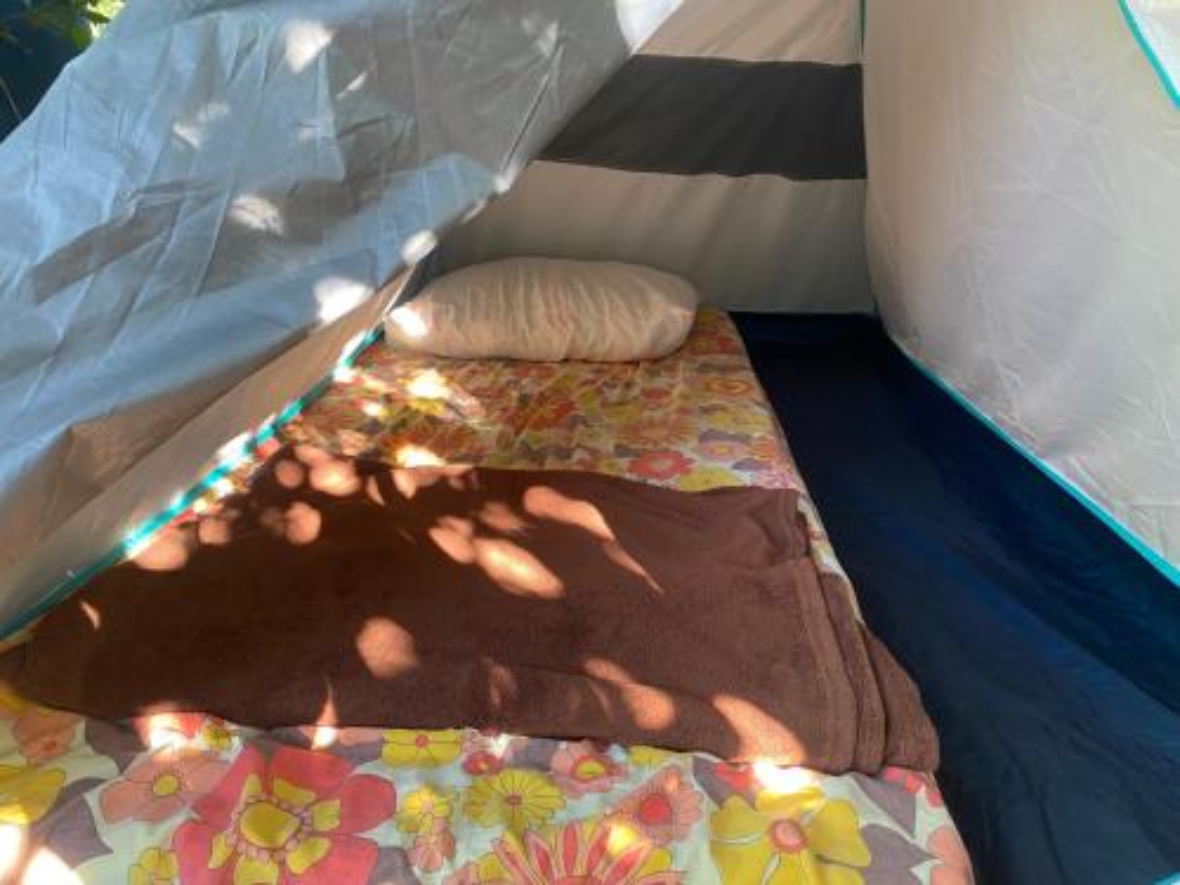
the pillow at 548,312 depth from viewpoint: 211.1 cm
